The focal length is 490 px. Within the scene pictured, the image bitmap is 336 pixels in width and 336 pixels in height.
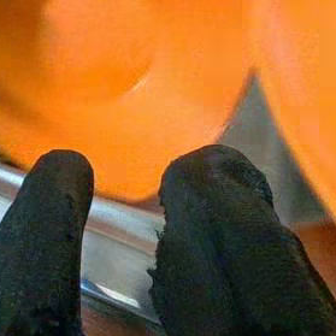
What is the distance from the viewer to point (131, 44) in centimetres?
31.7

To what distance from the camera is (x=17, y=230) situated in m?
0.070

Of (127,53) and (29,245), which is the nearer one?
(29,245)

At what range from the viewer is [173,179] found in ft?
0.313

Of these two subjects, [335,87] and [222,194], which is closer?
[222,194]

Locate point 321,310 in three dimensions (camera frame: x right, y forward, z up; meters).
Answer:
(0.018, 0.064, -0.017)

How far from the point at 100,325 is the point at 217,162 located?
0.204ft

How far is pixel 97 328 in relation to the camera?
0.131 meters

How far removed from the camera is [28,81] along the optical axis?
294 millimetres

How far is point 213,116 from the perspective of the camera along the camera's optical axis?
0.998ft

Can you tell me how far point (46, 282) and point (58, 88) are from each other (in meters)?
0.257

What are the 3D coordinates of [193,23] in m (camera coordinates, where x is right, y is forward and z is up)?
(0.016, 0.303, 0.090)

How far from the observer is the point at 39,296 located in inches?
2.37

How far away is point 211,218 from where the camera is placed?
7.6 centimetres

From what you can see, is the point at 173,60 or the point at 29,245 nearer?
the point at 29,245

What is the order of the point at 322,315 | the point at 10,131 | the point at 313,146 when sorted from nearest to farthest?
the point at 322,315
the point at 313,146
the point at 10,131

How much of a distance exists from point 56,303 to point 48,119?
247mm

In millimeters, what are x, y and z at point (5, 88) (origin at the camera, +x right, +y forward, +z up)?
(-99, 282, 48)

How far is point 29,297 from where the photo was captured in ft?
0.196

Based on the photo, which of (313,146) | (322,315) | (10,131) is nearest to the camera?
(322,315)

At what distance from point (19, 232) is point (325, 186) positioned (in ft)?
0.313

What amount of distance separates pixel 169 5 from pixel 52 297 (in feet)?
0.896

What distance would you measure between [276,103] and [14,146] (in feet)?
0.559
